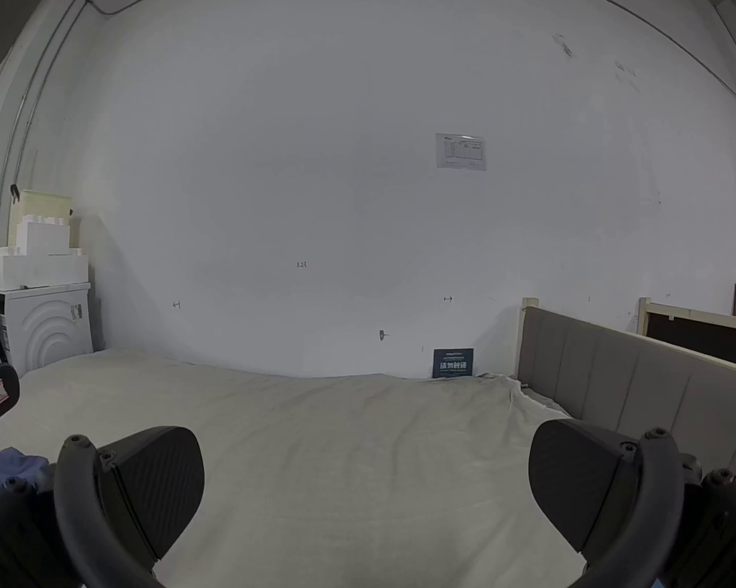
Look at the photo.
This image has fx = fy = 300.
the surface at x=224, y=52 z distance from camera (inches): 44
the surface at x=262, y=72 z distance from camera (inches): 44
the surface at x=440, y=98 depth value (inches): 44
